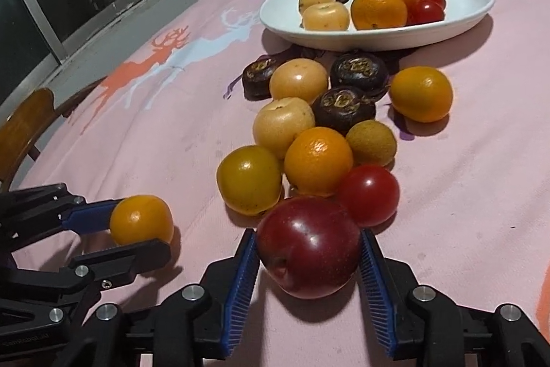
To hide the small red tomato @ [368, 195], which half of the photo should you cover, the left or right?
right

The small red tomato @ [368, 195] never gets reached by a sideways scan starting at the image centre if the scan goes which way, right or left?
left

